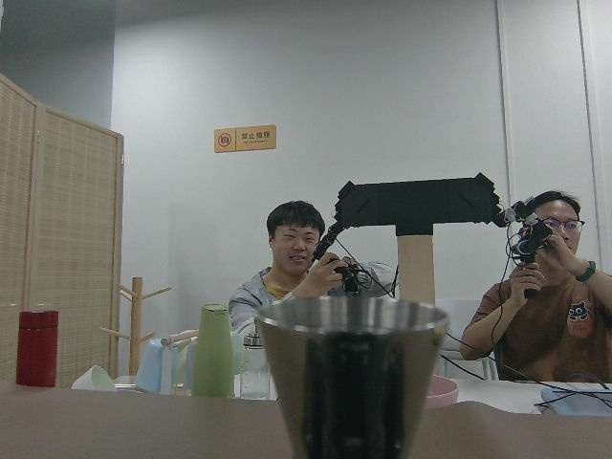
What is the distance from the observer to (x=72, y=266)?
1.752m

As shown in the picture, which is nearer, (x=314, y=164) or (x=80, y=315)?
(x=80, y=315)

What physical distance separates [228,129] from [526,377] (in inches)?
83.83

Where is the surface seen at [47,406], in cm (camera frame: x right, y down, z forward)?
(-36.2, 24.5, 61.9)

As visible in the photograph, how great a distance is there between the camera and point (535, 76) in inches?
97.20

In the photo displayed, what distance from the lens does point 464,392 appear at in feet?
3.565

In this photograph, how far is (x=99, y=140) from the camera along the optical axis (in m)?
1.908

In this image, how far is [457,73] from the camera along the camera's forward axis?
2563mm

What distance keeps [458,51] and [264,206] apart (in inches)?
57.09

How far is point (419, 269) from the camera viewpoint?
3.944 feet

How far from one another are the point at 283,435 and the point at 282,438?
0.010 m

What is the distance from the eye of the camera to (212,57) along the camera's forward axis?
113.44 inches

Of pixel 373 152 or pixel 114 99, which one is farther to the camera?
pixel 114 99

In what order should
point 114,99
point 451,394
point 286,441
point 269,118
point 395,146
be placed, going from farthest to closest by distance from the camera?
point 114,99 → point 269,118 → point 395,146 → point 451,394 → point 286,441

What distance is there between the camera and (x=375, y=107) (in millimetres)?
2637

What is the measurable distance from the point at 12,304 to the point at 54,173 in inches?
19.97

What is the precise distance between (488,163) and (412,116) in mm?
502

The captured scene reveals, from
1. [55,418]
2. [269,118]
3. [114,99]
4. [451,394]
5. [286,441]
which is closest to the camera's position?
[286,441]

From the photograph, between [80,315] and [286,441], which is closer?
[286,441]

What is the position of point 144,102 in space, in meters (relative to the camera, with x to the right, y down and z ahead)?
(-1.071, -0.856, 2.945)

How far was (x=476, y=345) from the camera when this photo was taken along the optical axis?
1.439 meters

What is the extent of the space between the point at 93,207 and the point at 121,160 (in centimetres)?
28.0

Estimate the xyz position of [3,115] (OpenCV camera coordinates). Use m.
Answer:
(-0.987, -0.381, 1.440)
